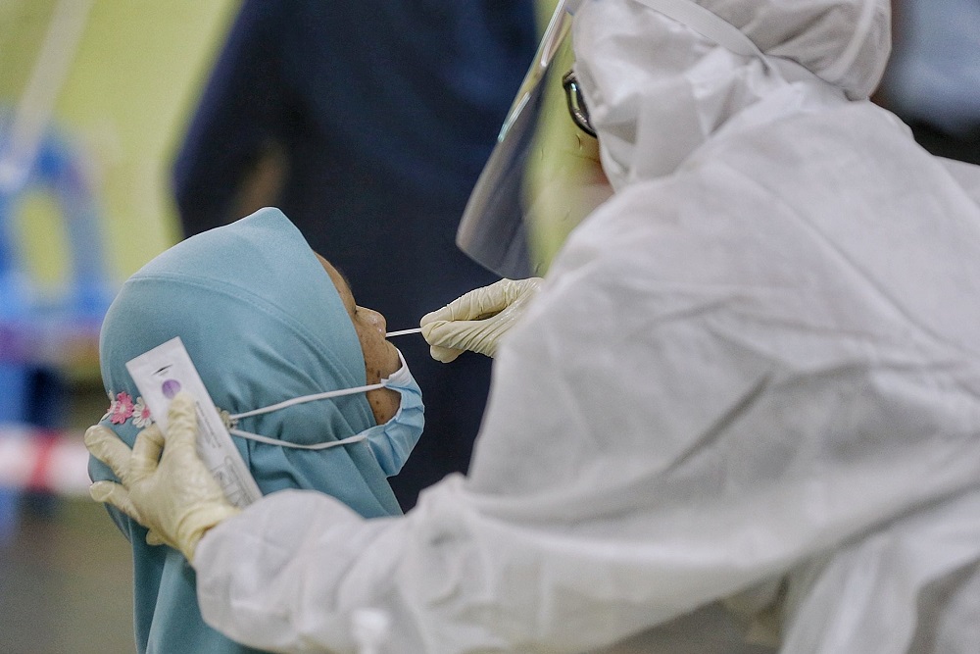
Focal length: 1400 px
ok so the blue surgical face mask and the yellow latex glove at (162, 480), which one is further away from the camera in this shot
blue surgical face mask
